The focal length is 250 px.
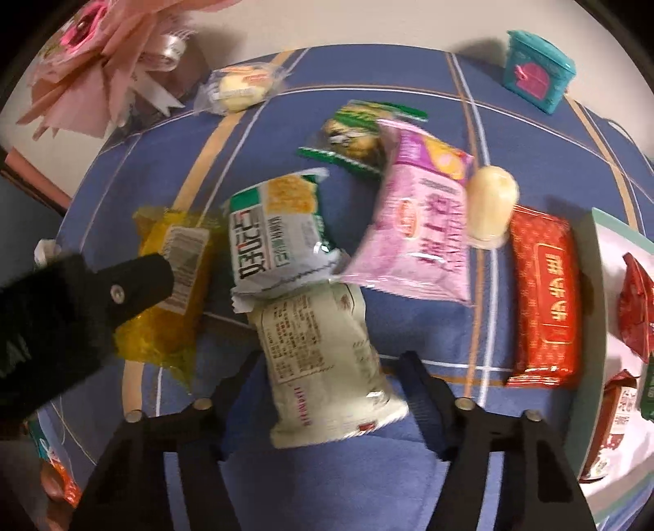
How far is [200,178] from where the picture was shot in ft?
0.585

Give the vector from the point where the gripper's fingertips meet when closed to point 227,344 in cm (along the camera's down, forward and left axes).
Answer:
(-0.3, 0.5, 6.2)

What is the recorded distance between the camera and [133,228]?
0.595ft

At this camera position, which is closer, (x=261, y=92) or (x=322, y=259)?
(x=322, y=259)

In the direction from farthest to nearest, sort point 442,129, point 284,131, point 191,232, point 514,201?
1. point 284,131
2. point 442,129
3. point 191,232
4. point 514,201

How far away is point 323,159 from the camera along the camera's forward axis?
15.7 cm

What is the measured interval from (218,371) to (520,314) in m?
0.174

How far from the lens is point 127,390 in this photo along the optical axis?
0.138 meters

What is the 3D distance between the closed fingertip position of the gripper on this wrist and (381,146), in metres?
0.128

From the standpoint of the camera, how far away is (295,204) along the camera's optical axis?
125mm

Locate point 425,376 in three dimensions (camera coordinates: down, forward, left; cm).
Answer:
(3.5, 8.8, -3.6)

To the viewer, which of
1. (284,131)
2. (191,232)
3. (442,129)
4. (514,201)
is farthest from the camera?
(284,131)

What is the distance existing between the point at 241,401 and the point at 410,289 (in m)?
0.084

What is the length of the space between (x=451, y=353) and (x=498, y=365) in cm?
3.0

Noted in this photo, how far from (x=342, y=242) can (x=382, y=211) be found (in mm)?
40

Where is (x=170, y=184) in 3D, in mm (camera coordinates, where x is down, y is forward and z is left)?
(-97, 186, 151)

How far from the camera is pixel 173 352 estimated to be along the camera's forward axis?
11.4cm

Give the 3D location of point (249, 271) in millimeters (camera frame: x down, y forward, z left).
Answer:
(-8, 117, 40)

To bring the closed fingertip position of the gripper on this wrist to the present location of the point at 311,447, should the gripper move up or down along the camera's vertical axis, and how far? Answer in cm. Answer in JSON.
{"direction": "down", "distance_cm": 4.7}

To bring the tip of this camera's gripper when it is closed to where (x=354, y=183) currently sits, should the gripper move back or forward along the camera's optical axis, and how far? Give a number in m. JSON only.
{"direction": "forward", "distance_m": 0.021}

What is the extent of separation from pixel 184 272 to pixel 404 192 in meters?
0.115

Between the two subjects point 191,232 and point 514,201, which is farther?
point 191,232

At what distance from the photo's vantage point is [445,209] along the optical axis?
0.336ft

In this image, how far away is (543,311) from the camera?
101 mm

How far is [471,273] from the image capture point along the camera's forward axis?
4.86 inches

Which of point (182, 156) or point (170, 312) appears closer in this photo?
point (170, 312)

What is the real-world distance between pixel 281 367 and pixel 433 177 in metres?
0.113
